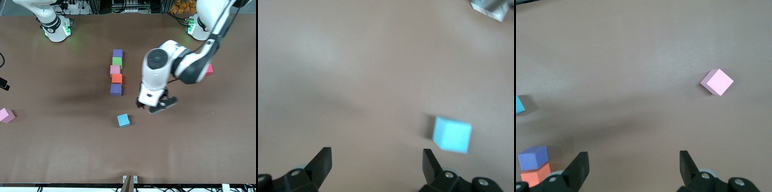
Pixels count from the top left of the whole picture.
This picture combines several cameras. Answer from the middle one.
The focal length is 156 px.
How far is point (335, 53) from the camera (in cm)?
39.2
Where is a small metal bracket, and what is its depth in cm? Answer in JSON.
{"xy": [490, 8], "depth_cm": 36.6}
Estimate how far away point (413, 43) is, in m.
0.388
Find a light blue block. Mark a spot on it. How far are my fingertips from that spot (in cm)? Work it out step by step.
Where the fingertips would meet: at (377, 156), depth ≈ 16.4 cm
Light blue block: at (452, 135), depth ≈ 33.7 cm
Forward = object depth - fingertip depth = 33.7 - 16.4 = 17.3 cm
Right of the fingertips ≈ 15.4 cm
Down from the fingertips ≈ 1.9 cm
Straight-line distance = √(forward² + right² + down²) = √(17.3² + 15.4² + 1.9²) = 23.2 cm
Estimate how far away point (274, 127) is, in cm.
40.1
